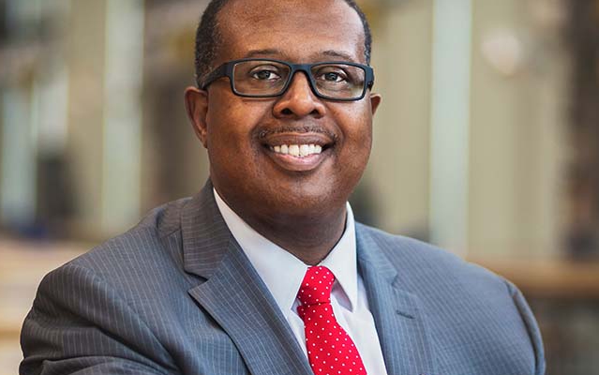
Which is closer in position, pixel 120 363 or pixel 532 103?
pixel 120 363

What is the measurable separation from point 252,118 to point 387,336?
398 millimetres

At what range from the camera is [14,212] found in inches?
757

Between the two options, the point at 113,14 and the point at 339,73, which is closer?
the point at 339,73

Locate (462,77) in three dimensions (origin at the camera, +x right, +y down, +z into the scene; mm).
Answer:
(1550, -1047, 9996)

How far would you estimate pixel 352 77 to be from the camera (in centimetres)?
156

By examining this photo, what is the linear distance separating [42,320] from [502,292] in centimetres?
78

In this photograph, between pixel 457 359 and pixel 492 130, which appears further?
pixel 492 130

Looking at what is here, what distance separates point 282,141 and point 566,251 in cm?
755

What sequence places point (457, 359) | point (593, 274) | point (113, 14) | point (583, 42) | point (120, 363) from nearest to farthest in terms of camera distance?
point (120, 363), point (457, 359), point (593, 274), point (583, 42), point (113, 14)

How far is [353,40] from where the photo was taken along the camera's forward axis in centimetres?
157

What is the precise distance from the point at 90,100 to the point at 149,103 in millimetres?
2175

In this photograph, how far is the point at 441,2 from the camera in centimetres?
1010

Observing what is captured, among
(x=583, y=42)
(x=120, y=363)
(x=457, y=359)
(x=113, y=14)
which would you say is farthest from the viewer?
(x=113, y=14)

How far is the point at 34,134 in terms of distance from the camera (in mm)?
18632

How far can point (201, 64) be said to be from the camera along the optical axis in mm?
1646

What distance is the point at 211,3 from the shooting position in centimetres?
165

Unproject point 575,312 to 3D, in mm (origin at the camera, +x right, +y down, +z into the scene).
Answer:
(2156, 979, 8248)

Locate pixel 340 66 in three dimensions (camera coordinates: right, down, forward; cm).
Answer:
(6, -18, 153)

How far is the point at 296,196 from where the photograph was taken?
153cm

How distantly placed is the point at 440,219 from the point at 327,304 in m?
8.66

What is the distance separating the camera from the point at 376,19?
33.2 feet

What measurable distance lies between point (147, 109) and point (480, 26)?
6.07 meters
